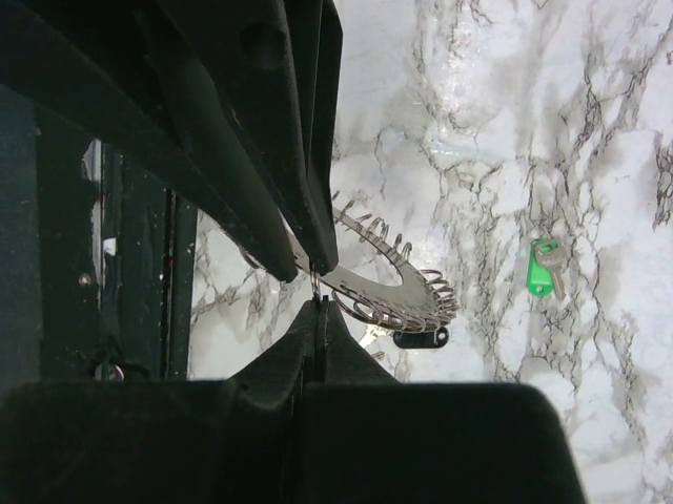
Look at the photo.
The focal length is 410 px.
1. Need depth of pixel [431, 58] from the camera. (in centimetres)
31.8 cm
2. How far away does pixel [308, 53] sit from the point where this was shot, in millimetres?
108 mm
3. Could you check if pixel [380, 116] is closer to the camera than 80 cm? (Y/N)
Y
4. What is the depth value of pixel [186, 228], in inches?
14.6 in
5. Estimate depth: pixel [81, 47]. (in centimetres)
6.5 cm
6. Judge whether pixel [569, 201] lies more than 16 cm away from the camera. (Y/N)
Y
